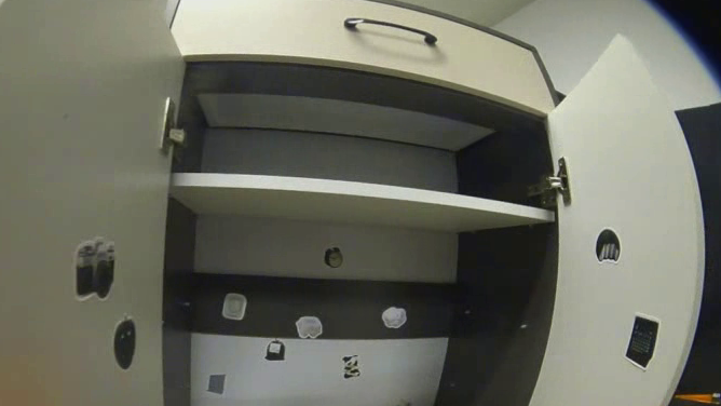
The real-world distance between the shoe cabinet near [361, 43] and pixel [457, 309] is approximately 530 millimetres.
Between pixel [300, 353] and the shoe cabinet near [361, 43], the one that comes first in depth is the shoe cabinet near [361, 43].
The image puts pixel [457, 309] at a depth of 624 millimetres.
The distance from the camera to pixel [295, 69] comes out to 361 millimetres.
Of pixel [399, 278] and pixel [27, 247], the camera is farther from pixel [399, 278].
